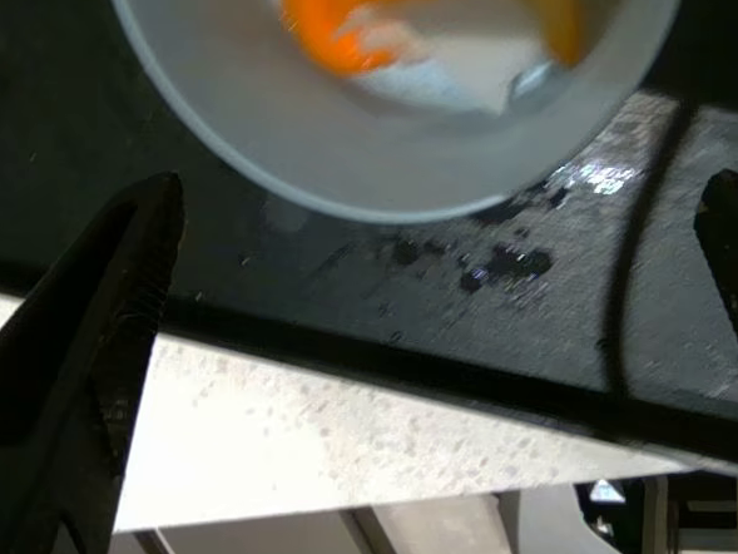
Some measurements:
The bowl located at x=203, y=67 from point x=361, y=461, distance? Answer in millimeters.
169 millimeters

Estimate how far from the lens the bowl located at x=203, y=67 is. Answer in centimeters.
18.8 centimeters

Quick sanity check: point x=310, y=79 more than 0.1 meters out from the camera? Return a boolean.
True

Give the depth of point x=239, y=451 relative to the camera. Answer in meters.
0.325 meters

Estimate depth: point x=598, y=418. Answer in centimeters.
23.4 centimeters

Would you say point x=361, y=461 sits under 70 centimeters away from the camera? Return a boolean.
True

